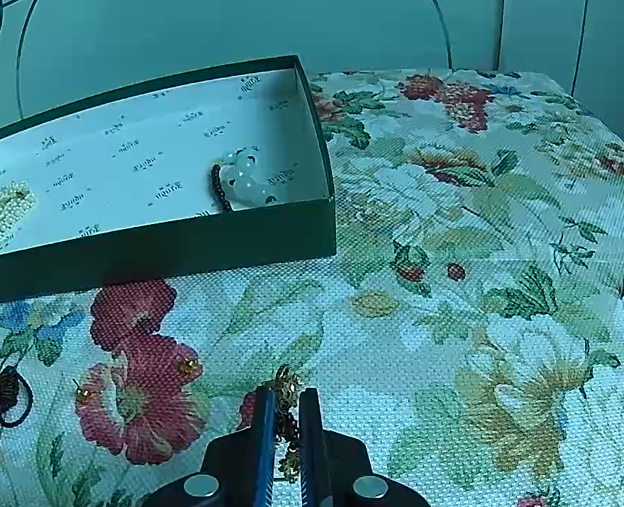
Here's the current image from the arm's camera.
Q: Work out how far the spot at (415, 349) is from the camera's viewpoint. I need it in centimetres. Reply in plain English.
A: The camera sees the spot at (415, 349) at a depth of 17.7 cm.
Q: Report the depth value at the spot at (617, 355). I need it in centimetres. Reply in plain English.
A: The spot at (617, 355) lies at roughly 16.4 cm from the camera.
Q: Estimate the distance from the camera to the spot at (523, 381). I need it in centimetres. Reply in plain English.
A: Seen from the camera, the spot at (523, 381) lies at a depth of 16.1 cm.
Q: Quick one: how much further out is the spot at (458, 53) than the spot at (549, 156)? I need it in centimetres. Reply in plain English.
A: Behind the spot at (549, 156), at a greater camera distance, sits the spot at (458, 53), by 15.9 cm.
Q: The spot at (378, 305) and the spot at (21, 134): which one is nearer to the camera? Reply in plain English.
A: The spot at (378, 305) and the spot at (21, 134) differ in depth, and the closer of them is the spot at (378, 305).
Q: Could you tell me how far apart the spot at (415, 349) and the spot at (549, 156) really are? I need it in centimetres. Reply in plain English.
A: Going straight from the spot at (415, 349) to the spot at (549, 156) covers 20.3 cm.
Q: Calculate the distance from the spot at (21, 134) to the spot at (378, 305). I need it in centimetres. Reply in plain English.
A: From the spot at (21, 134) to the spot at (378, 305) it is 37.5 cm.
